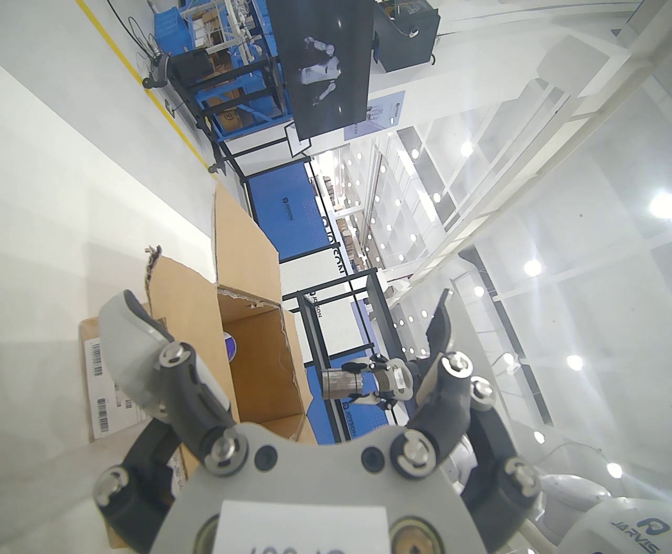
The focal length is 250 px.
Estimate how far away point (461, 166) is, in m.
4.60
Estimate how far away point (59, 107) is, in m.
0.97
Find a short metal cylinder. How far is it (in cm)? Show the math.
Location: (339, 383)
Edge pixels: (322, 384), (363, 384)
Span in the image = 363 - 322 = 41 px
Physical span ≈ 7.1 cm
Depth = focal length * physical span / span in the image = 250 * 7.1 / 41 = 43.3 cm
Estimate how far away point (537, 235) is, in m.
4.20
